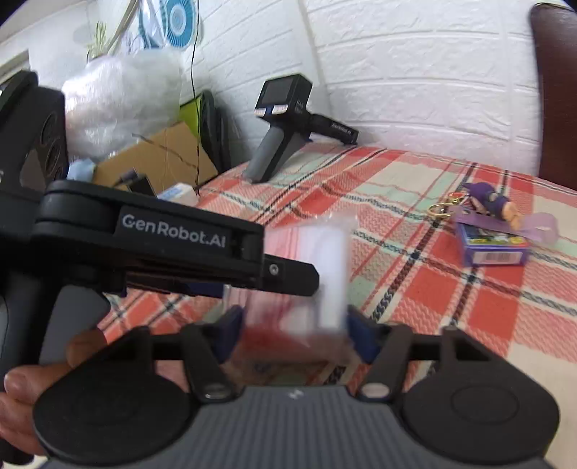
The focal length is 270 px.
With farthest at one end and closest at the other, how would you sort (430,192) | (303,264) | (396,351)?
(430,192) → (303,264) → (396,351)

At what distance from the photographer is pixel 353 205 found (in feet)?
0.890

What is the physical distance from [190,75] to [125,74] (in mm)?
277

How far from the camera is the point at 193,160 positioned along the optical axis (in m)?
0.543

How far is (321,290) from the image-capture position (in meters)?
0.133

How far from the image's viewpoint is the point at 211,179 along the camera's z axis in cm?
57.1

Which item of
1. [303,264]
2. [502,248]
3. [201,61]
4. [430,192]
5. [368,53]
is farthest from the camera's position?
[201,61]

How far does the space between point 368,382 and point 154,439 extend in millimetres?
51

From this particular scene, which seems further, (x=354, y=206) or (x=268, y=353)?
(x=354, y=206)

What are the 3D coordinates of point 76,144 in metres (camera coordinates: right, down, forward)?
(-0.510, -0.242, 0.433)

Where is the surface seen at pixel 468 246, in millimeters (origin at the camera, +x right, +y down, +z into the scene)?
(126, -2, 167)

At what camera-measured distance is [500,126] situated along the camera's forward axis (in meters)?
0.265

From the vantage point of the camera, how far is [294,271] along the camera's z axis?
0.401 ft

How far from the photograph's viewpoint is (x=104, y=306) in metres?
0.098

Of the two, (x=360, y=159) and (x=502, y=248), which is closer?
(x=502, y=248)

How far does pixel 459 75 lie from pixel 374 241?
29.0 cm

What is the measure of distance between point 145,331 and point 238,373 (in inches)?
3.52

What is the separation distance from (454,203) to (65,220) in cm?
25.3

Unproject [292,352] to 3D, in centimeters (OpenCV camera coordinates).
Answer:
(-0.2, 5.4, 13.4)

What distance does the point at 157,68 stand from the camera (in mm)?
501

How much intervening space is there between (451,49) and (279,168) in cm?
33.0

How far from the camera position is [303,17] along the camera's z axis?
350 millimetres

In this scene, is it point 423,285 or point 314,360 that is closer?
point 314,360
